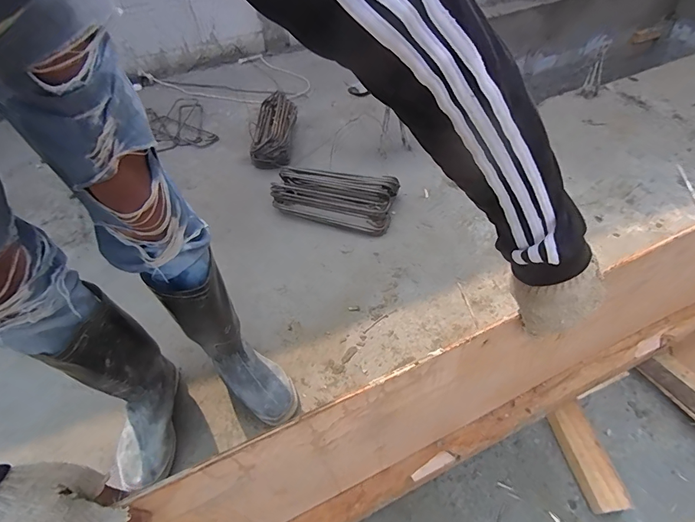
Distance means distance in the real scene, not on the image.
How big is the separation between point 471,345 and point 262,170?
1208mm

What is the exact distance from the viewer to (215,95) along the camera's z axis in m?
2.01

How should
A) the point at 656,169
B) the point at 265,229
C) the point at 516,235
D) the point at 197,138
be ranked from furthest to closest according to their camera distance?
1. the point at 197,138
2. the point at 656,169
3. the point at 265,229
4. the point at 516,235

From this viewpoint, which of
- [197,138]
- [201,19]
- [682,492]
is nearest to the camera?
[682,492]

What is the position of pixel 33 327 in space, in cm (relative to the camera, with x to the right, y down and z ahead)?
(-42.0, 8.9, 52.8)

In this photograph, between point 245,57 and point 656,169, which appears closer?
point 656,169

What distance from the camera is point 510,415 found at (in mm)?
690

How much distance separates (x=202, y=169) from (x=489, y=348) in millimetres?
1299

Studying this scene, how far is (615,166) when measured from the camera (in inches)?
58.39

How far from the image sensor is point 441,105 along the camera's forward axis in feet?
0.80

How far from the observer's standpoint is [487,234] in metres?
1.19

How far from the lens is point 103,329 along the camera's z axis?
608 millimetres

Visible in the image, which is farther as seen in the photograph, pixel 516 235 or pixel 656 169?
pixel 656 169

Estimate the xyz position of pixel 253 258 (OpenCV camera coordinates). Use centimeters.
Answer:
(-27.0, -0.8, 113.7)

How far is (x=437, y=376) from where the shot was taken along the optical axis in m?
0.46

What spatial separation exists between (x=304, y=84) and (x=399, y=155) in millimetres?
936

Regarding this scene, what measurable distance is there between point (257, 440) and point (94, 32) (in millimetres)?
486

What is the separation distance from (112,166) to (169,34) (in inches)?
82.08

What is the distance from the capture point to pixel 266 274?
109.3 cm

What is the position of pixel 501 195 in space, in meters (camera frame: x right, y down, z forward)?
(0.120, -0.051, 0.308)

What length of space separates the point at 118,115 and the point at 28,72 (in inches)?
3.54

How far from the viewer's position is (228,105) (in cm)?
193.1

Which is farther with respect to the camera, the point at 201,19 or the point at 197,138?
the point at 201,19
